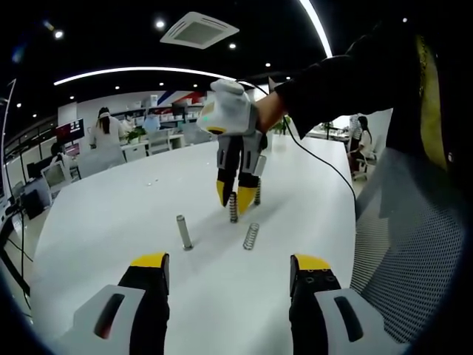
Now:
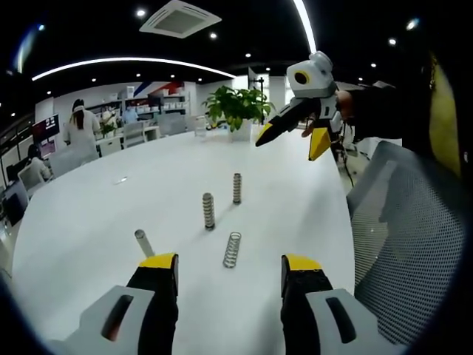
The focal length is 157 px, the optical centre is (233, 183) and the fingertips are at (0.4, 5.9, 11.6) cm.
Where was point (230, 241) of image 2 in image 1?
[248, 232]
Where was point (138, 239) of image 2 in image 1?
[178, 222]
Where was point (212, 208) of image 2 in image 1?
[236, 204]
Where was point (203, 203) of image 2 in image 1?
[230, 200]
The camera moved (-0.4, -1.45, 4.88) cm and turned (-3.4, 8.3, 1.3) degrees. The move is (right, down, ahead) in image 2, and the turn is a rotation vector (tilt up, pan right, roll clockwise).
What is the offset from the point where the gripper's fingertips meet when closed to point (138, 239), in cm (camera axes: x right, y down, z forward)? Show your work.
Same point in image 1: (178, 222)
Lens distortion: too large to triangulate
Depth by eye ~ 13.2 cm
Right of the camera ~ -9.8 cm
Down from the camera ~ 5.8 cm
From the fingertips = (right, down, depth) - fingertips = (-9.8, 5.8, 13.2) - (0.4, 5.9, 11.6) = (-10.2, -0.1, 1.6) cm
Between the fingers? no
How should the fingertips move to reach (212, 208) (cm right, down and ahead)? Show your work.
Same point in image 1: (236, 204)
Lens distortion: small
Corrected for the turn = (236, 204) rotated by (3.4, -8.3, -1.3) degrees = (214, 195)
Parallax in y = 195 - 208 = -13 px
Pixels from centre = 195 - 183 = 12 px
Depth = (focal length * move down - pixels from centre * move ahead) / parallax = (157 * (-1.45) - 12 * 4.88) / (-13) = (-227.65 - 58.56) / (-13) = -286.21 / (-13) = 22.0 cm
Right of the camera ~ -3.0 cm
Down from the camera ~ 3.7 cm
From the fingertips = (right, down, depth) - fingertips = (-3.0, 3.7, 22.0) - (0.4, 5.9, 11.6) = (-3.4, -2.2, 10.4) cm
Between the fingers? no
